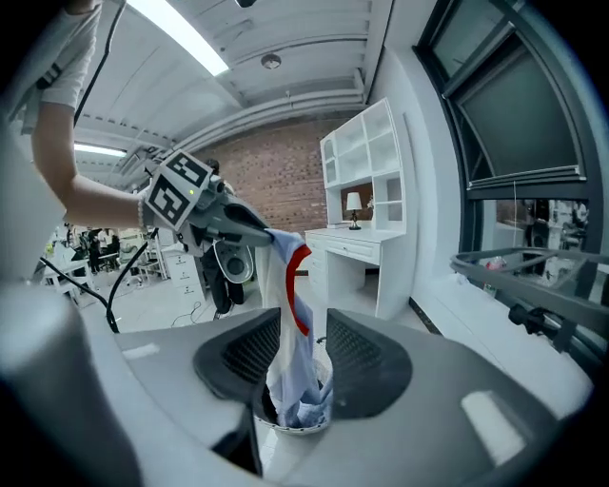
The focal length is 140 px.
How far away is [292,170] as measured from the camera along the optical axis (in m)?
1.996

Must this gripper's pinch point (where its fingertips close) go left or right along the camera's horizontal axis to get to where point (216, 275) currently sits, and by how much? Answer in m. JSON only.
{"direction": "left", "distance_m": 0.820}

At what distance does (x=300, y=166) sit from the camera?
1968 mm

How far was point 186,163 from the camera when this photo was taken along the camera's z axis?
149 mm

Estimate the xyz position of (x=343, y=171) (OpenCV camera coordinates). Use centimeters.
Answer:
(46.1, -72.8, 147.8)

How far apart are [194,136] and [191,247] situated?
282.4 cm

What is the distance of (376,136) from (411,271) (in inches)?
47.82

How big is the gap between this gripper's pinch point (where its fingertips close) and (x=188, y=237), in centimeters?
18.6

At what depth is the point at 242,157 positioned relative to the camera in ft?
6.856

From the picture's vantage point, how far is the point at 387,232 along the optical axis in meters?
1.062

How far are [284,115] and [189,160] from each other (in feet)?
7.677

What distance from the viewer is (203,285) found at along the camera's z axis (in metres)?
1.561

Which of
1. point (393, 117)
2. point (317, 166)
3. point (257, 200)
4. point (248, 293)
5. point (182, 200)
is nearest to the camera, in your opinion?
point (182, 200)

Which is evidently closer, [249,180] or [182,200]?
[182,200]

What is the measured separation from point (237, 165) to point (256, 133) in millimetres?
603

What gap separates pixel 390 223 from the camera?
123.8 centimetres

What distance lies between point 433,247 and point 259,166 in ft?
7.730

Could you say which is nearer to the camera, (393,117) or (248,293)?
(393,117)

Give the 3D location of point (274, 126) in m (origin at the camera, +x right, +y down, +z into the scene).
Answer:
(-0.433, -1.756, 1.917)

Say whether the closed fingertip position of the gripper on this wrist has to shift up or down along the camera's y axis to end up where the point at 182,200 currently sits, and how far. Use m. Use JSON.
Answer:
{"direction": "up", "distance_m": 0.097}

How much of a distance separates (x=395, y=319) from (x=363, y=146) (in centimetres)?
159.1

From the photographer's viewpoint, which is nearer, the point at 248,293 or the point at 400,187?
the point at 400,187

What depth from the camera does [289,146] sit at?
1.939 m

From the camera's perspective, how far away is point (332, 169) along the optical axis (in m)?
1.627

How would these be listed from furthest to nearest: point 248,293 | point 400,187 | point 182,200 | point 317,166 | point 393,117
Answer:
1. point 317,166
2. point 248,293
3. point 400,187
4. point 393,117
5. point 182,200

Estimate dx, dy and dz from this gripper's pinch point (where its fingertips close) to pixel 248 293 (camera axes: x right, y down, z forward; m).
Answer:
(-0.675, 0.662, 1.611)

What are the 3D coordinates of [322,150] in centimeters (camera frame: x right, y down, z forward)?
(24.8, -108.2, 163.0)
